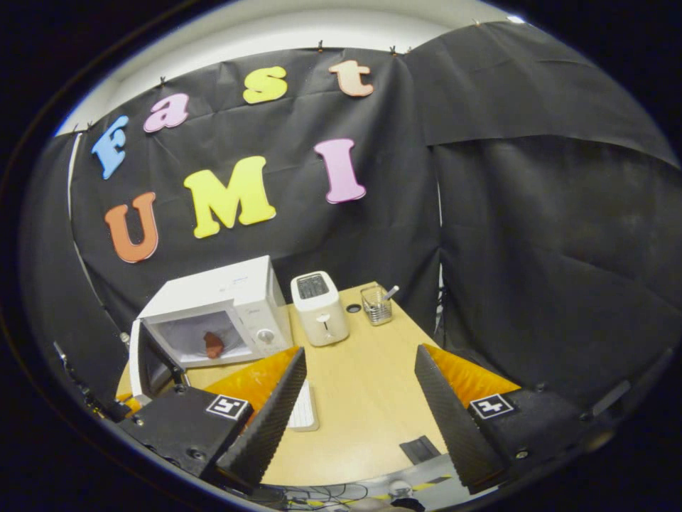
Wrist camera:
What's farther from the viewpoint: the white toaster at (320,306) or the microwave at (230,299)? the white toaster
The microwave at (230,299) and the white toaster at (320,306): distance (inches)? about 9.2 inches
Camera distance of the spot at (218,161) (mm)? about 776 millimetres
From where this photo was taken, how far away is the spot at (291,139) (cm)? about 82.4 centimetres
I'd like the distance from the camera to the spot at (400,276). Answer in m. about 1.103 metres
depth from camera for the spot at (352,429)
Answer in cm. about 33.1 centimetres
